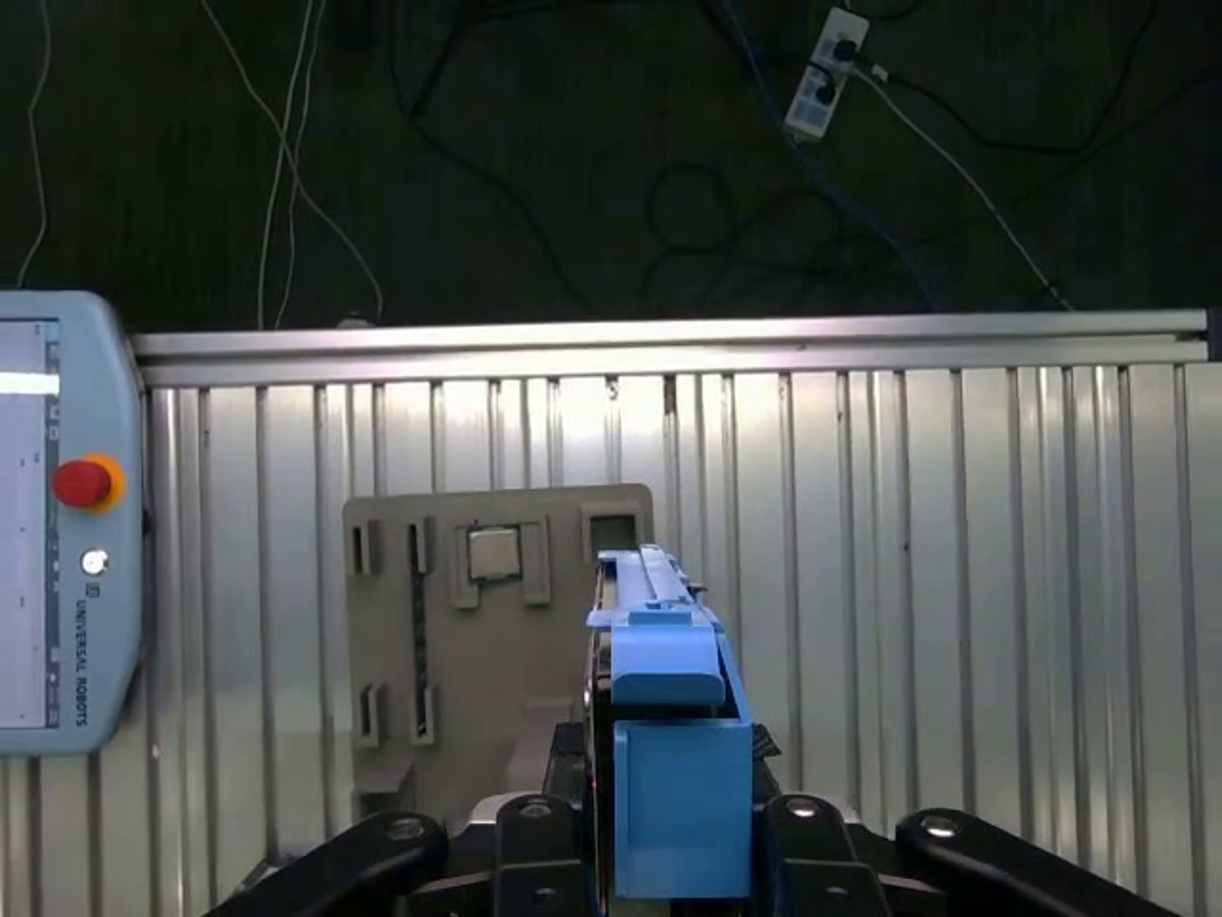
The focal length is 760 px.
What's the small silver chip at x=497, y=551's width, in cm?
3.4 cm.

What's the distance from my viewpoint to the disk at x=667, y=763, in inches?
4.5 in.

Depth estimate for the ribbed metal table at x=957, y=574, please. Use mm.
525 mm.

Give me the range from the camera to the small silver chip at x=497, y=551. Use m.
0.500 m.

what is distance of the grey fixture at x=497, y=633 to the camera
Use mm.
507 mm.

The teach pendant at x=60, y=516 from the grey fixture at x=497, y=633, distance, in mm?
289 mm.

